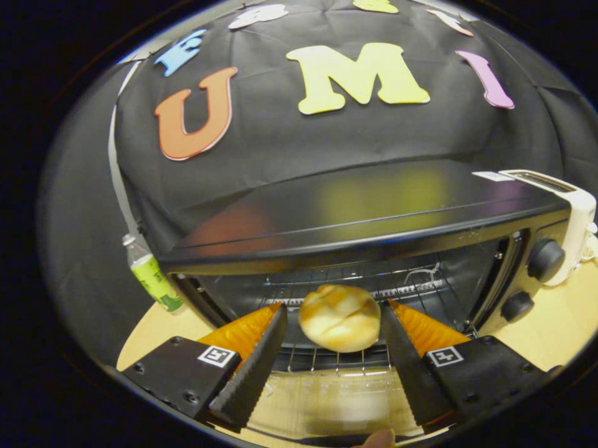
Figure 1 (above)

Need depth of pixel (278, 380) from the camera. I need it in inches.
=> 6.7 inches
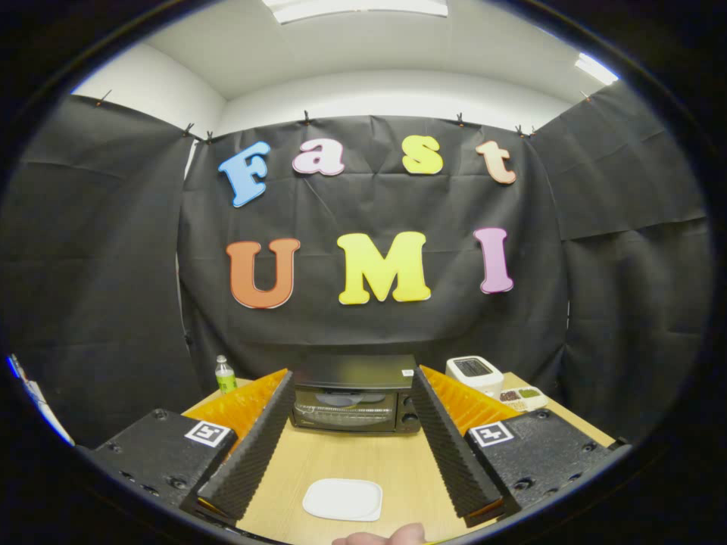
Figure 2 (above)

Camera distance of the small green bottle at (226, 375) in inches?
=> 23.1 inches
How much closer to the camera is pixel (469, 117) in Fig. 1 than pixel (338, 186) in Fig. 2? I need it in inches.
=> 26.5 inches
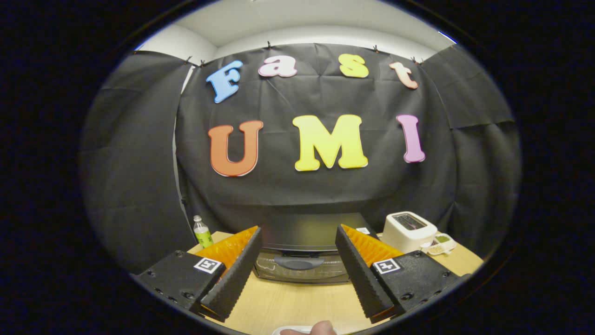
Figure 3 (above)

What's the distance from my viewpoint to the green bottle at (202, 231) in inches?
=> 16.3 inches
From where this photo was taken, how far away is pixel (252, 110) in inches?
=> 28.0 inches
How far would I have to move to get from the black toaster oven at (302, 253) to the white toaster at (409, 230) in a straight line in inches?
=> 12.4 inches
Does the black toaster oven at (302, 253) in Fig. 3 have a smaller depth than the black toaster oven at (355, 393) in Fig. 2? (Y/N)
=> Y
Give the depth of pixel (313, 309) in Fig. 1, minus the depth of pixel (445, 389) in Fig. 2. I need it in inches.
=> 1.5 inches
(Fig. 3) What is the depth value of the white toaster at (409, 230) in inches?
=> 12.9 inches
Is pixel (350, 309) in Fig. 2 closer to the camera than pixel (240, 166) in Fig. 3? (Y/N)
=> N
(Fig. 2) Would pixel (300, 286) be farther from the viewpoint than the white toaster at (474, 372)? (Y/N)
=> Y
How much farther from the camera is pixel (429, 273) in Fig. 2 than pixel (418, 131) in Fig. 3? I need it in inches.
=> 11.5 inches
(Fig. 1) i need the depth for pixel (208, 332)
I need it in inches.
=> 11.1 inches
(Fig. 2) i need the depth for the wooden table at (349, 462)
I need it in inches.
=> 15.4 inches
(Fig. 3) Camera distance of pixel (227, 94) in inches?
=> 28.1 inches
